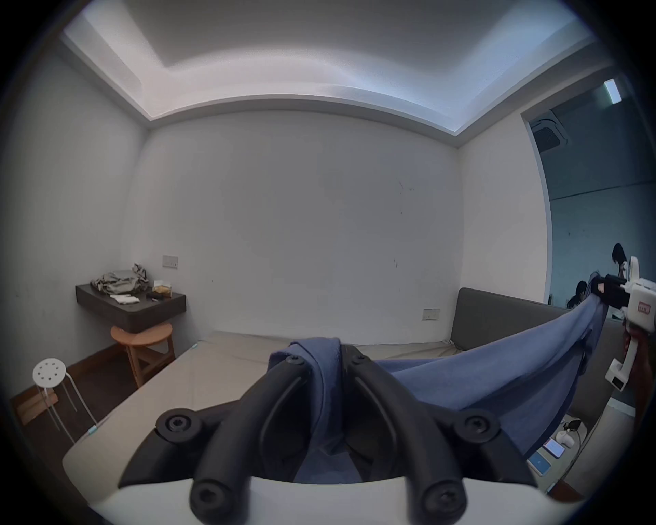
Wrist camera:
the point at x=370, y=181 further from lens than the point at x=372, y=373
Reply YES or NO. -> YES.
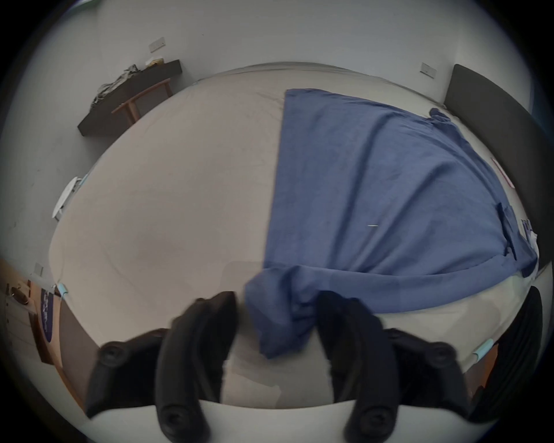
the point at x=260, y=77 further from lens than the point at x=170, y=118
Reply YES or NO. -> YES.
